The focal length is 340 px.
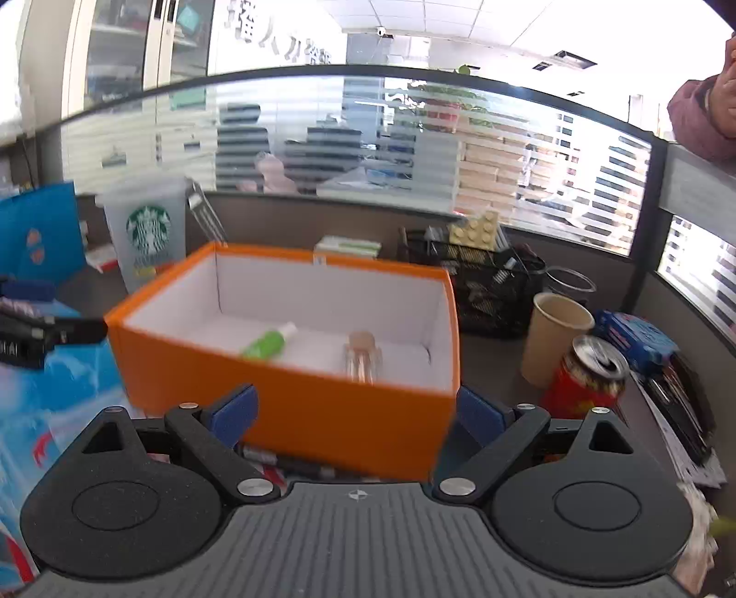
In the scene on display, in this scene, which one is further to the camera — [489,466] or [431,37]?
[431,37]

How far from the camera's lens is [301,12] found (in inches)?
95.78

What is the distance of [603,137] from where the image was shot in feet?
1.229

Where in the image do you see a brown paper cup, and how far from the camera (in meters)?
[554, 338], 0.320 meters

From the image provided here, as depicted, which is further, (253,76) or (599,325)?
(253,76)

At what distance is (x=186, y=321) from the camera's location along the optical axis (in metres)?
0.366

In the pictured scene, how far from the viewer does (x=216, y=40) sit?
1110 millimetres

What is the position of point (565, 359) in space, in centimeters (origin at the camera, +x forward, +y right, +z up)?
(23.5, 16.8, -4.3)

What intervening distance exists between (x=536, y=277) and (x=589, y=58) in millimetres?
4815

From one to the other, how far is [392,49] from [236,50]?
3085 millimetres

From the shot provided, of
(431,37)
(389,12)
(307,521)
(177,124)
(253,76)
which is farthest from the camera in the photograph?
(431,37)

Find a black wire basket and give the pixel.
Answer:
(488, 285)

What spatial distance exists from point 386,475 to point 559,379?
15.6 centimetres

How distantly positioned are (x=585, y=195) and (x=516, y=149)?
0.439ft

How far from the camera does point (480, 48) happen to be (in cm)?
365.5

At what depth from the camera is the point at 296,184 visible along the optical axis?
1.740ft

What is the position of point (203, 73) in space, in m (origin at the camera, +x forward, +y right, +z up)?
(1.131, -0.656, 1.002)

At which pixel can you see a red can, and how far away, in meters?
(587, 384), 0.211 meters

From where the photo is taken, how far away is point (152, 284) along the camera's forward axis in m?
0.298

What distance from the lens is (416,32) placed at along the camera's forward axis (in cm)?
354.1
